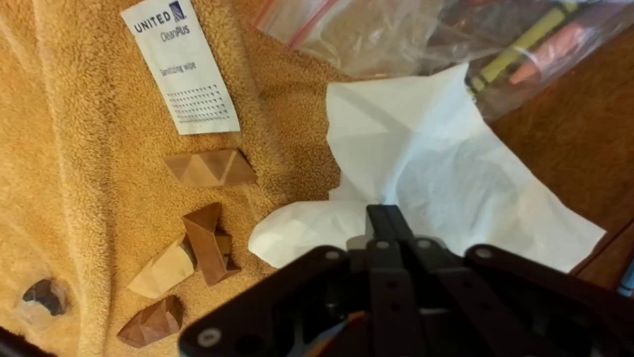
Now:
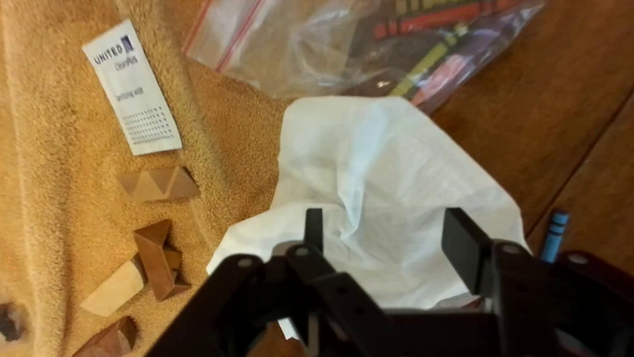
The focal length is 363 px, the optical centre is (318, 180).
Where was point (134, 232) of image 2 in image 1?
[183, 217]
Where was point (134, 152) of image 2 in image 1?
[181, 132]
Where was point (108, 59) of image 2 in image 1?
[152, 28]
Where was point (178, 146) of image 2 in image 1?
[235, 128]
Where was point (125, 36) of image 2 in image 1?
[174, 2]
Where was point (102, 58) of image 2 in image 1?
[144, 26]
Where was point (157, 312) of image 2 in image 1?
[205, 293]
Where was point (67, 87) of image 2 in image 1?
[104, 59]
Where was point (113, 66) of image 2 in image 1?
[159, 35]
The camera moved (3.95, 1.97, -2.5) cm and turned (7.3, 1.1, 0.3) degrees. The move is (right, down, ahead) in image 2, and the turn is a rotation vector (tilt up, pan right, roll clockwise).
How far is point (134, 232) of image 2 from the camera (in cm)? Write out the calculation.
In image 1: (183, 217)
Lens distortion: small
With the camera's turn undone = (183, 217) rotated by (-7.3, -1.1, -0.3) degrees = (172, 266)
Disparity in x = 172 - 134 = 38 px
Pixels from centre = 172 - 318 = -146 px
Depth = (focal length * move right - pixels from centre * move ahead) / disparity = (363 * 3.95 - (-146) * (-2.5)) / 38 = (1433.85 - 365) / 38 = 1068.85 / 38 = 28.1 cm
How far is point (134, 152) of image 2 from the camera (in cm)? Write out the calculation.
In image 1: (181, 132)
Lens distortion: small
With the camera's turn undone = (181, 132) rotated by (-7.3, -1.1, -0.3) degrees = (174, 179)
Disparity in x = 174 - 134 = 40 px
Pixels from centre = 174 - 318 = -144 px
Depth = (focal length * move right - pixels from centre * move ahead) / disparity = (363 * 3.95 - (-144) * (-2.5)) / 40 = (1433.85 - 360) / 40 = 1073.85 / 40 = 26.8 cm
